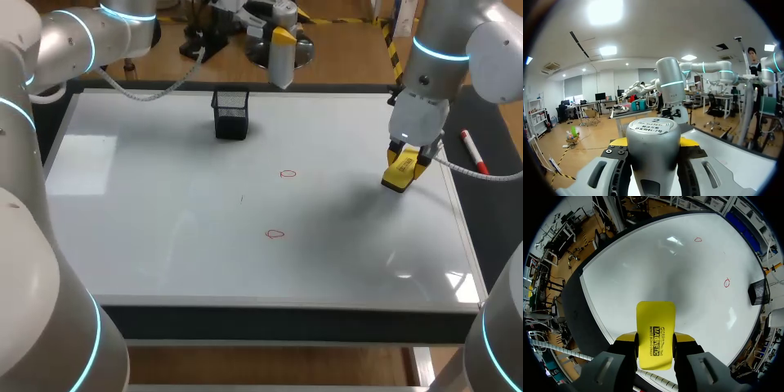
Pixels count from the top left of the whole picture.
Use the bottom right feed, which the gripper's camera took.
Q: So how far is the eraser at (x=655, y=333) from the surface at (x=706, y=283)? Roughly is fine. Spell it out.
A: eighteen centimetres
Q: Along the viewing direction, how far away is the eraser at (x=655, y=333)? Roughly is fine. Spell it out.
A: nine centimetres
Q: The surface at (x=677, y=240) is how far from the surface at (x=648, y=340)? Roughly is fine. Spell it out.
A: twenty-six centimetres
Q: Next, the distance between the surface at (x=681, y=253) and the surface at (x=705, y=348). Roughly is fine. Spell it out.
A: twenty-six centimetres
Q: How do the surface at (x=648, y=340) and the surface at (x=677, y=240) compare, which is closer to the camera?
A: the surface at (x=648, y=340)
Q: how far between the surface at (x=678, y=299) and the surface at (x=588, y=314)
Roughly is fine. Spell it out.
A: twenty-four centimetres
